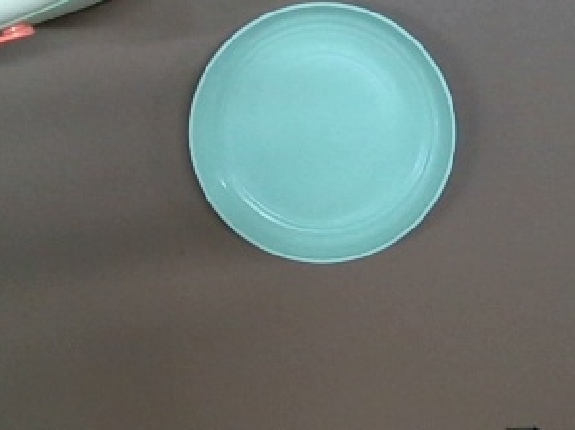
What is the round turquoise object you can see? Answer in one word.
Plate
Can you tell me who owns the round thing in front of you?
Can't tell from the photo.
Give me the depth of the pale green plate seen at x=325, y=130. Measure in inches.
About 22.2 inches.
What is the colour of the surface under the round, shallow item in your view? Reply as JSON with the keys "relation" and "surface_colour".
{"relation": "under", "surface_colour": "greyish brown"}
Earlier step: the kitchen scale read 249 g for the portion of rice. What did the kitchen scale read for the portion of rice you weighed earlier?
The kitchen scale read 249 g for the rice.
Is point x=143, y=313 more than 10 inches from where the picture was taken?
Yes.
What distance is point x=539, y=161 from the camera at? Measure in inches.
About 22.4 inches.
